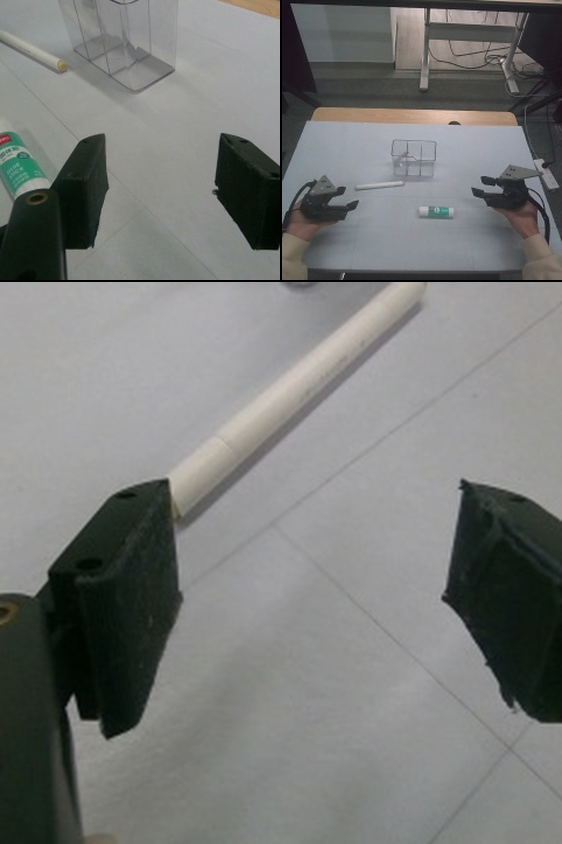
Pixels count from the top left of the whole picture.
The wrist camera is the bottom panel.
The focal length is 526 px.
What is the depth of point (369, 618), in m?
0.152
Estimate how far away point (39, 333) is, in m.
0.202
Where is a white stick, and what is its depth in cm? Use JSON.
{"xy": [300, 384], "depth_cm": 18.1}
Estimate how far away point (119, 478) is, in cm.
17.2
